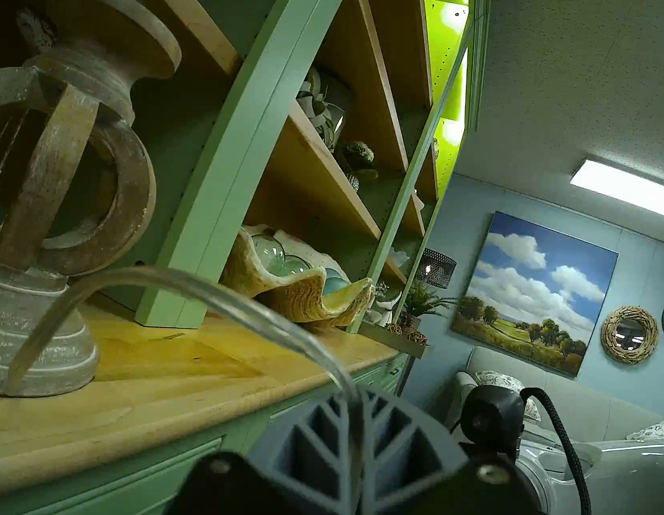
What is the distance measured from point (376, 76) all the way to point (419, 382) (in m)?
3.224

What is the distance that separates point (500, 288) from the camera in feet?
11.894

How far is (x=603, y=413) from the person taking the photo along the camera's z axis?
3.059 m

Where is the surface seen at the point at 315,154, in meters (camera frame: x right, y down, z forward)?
(-0.030, -0.188, 0.712)

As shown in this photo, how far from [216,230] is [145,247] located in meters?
0.085

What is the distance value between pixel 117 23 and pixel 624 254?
14.450 feet

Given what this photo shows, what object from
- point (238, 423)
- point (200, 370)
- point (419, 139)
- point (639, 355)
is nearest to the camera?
point (200, 370)

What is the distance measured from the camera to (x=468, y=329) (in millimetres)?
3606

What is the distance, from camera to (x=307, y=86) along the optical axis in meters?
0.727

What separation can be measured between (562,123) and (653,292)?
210.6 cm

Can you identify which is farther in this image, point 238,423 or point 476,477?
point 238,423

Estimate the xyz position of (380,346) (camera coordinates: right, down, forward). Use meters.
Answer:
(0.164, 0.297, 1.279)

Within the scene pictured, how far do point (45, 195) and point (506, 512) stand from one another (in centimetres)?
22.0

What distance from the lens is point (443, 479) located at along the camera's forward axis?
0.233ft

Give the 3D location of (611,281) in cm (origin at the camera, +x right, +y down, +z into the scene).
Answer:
(271.9, 20.9, 342.6)

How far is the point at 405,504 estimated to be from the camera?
68 mm

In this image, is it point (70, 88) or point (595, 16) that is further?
point (595, 16)

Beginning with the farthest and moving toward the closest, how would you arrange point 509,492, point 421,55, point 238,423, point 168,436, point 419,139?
point 419,139, point 421,55, point 238,423, point 168,436, point 509,492

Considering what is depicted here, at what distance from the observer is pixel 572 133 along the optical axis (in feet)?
8.582

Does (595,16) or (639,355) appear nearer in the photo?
(595,16)

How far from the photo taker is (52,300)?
0.214m

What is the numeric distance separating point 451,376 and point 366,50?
10.856 feet

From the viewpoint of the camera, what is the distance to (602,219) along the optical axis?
3.563 metres
